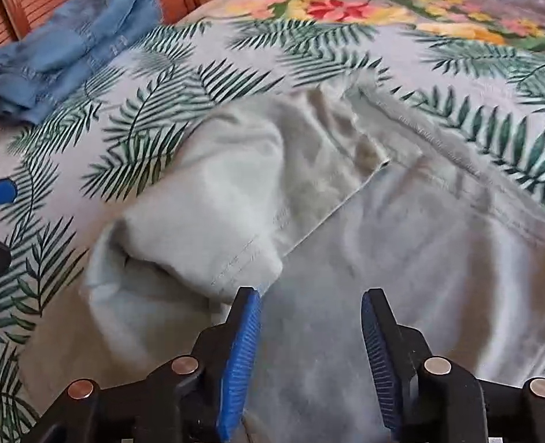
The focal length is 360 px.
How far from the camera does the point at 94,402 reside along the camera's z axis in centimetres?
6.5

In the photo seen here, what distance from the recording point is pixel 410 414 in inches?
2.38

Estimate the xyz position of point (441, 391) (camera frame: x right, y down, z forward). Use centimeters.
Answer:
(3.3, 3.4, 6.2)

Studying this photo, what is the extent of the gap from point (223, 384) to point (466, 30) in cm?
116.4

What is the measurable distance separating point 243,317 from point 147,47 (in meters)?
0.45

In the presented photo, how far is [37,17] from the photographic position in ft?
2.32

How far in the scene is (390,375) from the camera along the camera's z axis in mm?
73

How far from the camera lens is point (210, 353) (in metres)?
0.08

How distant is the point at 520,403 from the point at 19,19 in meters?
1.08

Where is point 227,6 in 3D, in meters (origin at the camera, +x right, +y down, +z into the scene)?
(-0.176, -0.765, 1.152)

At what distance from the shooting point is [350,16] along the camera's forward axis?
100.6cm

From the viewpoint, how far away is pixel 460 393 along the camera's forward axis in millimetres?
59

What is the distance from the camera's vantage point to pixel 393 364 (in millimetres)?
74

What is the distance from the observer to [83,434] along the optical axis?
0.186 feet

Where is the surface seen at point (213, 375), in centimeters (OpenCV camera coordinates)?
(-1.3, 3.4, 7.6)
